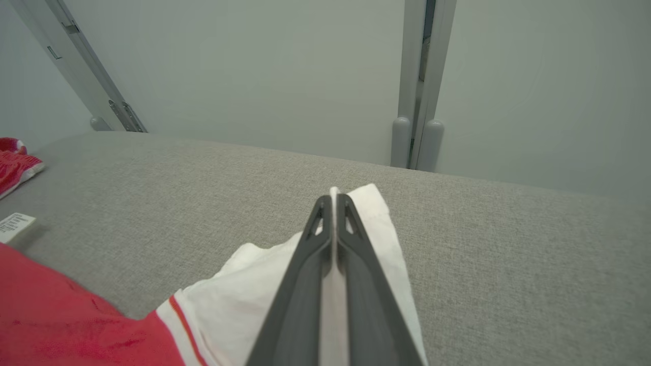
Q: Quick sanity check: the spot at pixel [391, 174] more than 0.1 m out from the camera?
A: Yes
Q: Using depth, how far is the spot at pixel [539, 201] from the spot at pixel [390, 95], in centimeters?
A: Around 39.5 cm
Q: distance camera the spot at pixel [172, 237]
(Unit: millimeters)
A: Around 208 mm
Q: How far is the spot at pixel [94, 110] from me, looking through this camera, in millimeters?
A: Around 796 mm
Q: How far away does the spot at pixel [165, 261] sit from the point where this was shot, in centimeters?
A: Around 19.0 cm
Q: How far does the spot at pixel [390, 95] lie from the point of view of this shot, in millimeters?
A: Around 543 mm
